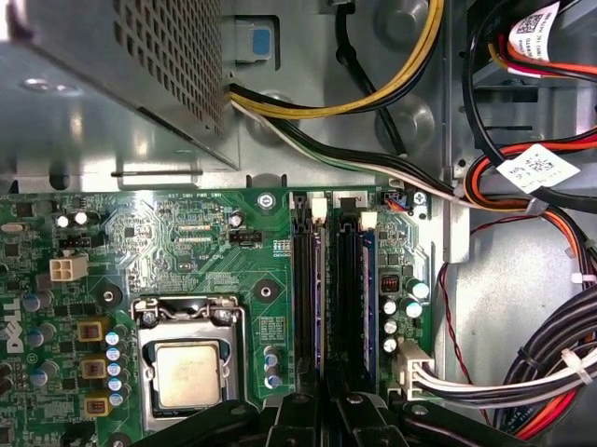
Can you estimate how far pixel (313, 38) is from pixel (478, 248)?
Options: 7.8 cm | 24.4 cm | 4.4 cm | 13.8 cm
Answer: 13.8 cm
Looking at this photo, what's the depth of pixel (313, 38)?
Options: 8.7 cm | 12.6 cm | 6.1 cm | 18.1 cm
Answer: 18.1 cm
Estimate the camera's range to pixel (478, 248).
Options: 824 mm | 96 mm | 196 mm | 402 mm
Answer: 196 mm
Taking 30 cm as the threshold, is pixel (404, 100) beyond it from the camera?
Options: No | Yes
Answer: No
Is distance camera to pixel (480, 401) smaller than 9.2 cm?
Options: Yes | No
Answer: No
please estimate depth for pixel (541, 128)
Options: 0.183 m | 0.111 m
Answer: 0.183 m
